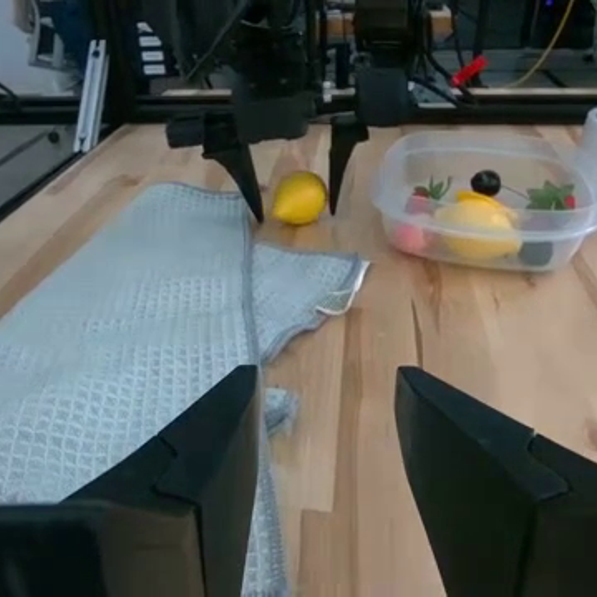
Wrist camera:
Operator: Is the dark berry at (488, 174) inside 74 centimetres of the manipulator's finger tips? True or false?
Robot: True.
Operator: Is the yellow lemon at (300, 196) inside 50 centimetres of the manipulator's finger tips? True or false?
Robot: True.
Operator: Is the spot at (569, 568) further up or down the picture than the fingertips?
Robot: Down.
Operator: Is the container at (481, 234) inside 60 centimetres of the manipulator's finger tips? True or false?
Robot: True.
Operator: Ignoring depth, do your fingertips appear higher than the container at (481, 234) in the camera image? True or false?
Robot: False.
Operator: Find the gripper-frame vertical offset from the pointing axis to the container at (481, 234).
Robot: 3.2 centimetres down.
